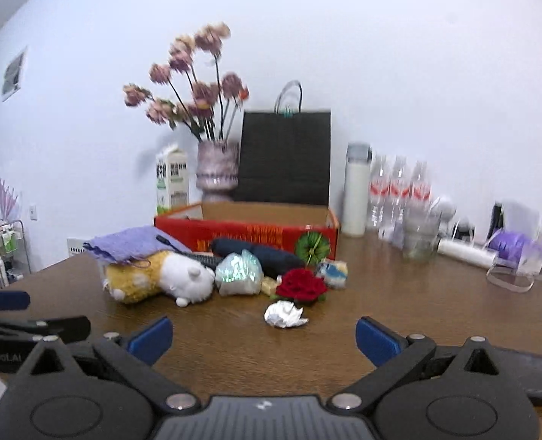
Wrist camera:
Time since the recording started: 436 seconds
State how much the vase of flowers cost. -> Can't tell from the photo.
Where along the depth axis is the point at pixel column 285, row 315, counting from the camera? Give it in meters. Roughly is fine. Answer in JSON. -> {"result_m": 0.28}
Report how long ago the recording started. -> The recording started 436 seconds ago.
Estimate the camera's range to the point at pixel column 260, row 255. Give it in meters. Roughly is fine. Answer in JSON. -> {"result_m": 0.39}
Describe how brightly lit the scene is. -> Brightly and evenly lit.
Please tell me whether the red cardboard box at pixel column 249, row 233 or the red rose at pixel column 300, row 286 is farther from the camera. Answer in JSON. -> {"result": "red cardboard box"}
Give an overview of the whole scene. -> A brown table holds a pile of mixed items, including a yellow and white plush toy, in front of an open red box. Behind them are a vase of pinkish flowers, a black bag and some clear bottles against a white wall. Dark gripper parts with blue pads show along the bottom of the view.
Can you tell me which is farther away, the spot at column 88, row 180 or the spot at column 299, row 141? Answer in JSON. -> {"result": "spot at column 88, row 180"}
